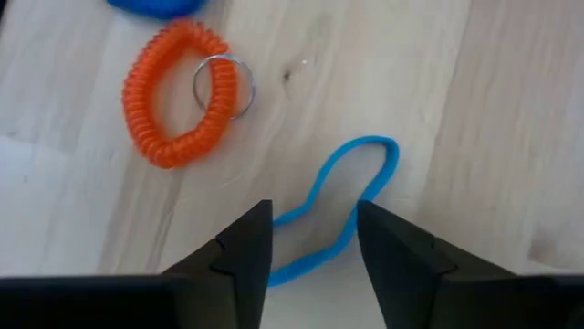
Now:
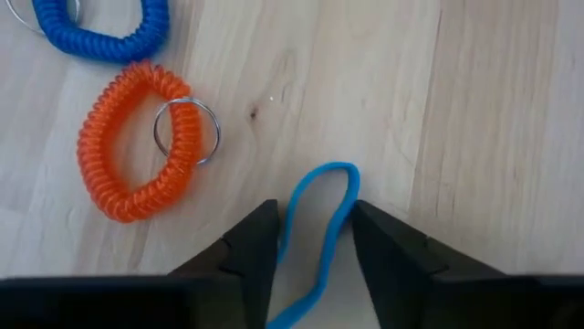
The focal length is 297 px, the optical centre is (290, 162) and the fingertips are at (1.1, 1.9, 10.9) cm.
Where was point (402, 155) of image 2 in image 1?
[425, 128]
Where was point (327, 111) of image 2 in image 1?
[357, 82]
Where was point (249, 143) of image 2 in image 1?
[281, 102]
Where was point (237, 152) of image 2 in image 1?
[269, 110]
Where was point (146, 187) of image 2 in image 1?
[184, 137]
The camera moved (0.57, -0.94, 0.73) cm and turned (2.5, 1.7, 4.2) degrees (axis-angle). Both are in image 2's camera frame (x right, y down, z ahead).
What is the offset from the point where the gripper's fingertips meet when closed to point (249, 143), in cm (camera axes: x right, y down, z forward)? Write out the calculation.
Match in image 1: (281, 102)
Lens distortion: small
Without the rotation = (281, 102) rotated by (-2.5, -1.7, -4.2) degrees = (268, 116)
Parallax in y = 116 - 143 = -27 px
Pixels from centre = 116 - 162 = -46 px
Depth = (focal length * move down - pixels from centre * move ahead) / parallax = (297 * (-0.94) - (-46) * 0.73) / (-27) = (-279.18 - (-33.58)) / (-27) = -245.6 / (-27) = 9.1 cm
Right of the camera = (x - centre x) * depth / focal length = (249 - 290) * 9.1 / 297 = -1.3 cm
Down from the camera = (y - centre y) * depth / focal length = (143 - 162) * 9.1 / 297 = -0.6 cm
Offset = (right, down, depth) - fingertips = (-1.3, -0.6, 9.1) - (1.1, 1.9, 10.9) = (-2.4, -2.5, -1.8) cm
Is that point where the fingertips would close? no
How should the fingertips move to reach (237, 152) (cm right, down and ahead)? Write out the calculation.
Match in image 1: (269, 110)
Lens distortion: small
Without the rotation = (269, 110) rotated by (-2.5, -1.7, -4.2) degrees = (257, 125)
Parallax in y = 125 - 152 = -27 px
Pixels from centre = 125 - 162 = -37 px
Depth = (focal length * move down - pixels from centre * move ahead) / parallax = (297 * (-0.94) - (-37) * 0.73) / (-27) = (-279.18 - (-27.01)) / (-27) = -252.17 / (-27) = 9.3 cm
Right of the camera = (x - centre x) * depth / focal length = (237 - 290) * 9.3 / 297 = -1.7 cm
Down from the camera = (y - centre y) * depth / focal length = (152 - 162) * 9.3 / 297 = -0.3 cm
Offset = (right, down, depth) - fingertips = (-1.7, -0.3, 9.3) - (1.1, 1.9, 10.9) = (-2.8, -2.2, -1.6) cm
Is that point where the fingertips would close? no
